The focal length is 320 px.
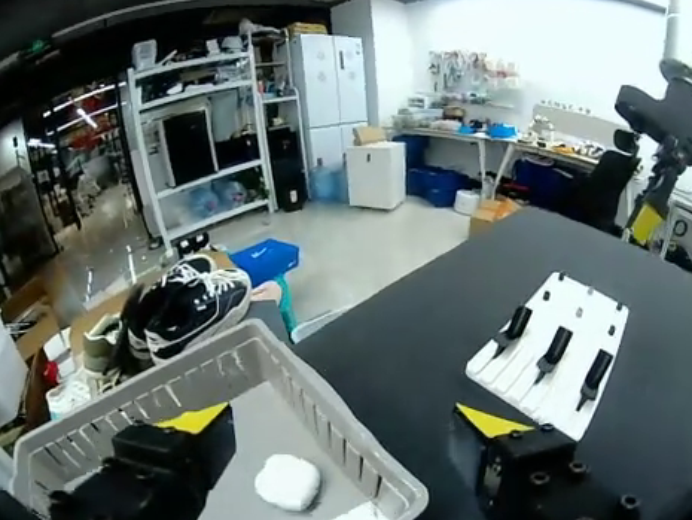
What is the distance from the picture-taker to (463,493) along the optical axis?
0.644 ft

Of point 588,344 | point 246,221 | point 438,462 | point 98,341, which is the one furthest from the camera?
point 246,221

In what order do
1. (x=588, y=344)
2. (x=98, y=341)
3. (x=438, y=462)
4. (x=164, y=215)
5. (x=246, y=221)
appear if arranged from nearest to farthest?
1. (x=438, y=462)
2. (x=588, y=344)
3. (x=98, y=341)
4. (x=164, y=215)
5. (x=246, y=221)

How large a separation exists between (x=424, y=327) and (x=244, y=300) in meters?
0.406

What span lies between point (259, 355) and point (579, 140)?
3.185 meters

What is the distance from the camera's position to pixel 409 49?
10.894ft

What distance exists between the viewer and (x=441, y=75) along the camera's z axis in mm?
3167

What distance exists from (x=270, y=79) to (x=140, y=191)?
1.757m

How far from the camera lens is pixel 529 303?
39.9cm

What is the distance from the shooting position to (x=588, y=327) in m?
0.337

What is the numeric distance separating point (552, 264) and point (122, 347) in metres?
0.822

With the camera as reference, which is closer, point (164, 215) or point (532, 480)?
point (532, 480)

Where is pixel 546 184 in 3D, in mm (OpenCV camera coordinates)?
(1630, -665, 2143)

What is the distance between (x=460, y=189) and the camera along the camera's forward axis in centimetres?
295.0

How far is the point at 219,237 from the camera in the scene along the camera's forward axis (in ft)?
9.178

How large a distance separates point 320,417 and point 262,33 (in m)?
3.474

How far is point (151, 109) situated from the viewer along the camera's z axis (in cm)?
229.6

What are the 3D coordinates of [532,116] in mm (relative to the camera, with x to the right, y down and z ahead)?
(1855, -1499, 2538)

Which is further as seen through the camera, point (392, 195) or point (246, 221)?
point (246, 221)

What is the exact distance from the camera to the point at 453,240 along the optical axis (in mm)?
2331

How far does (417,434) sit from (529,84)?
342.0cm

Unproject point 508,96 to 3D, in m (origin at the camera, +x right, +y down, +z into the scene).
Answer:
(1.670, -1.762, 2.650)

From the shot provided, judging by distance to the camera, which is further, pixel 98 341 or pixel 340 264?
pixel 340 264
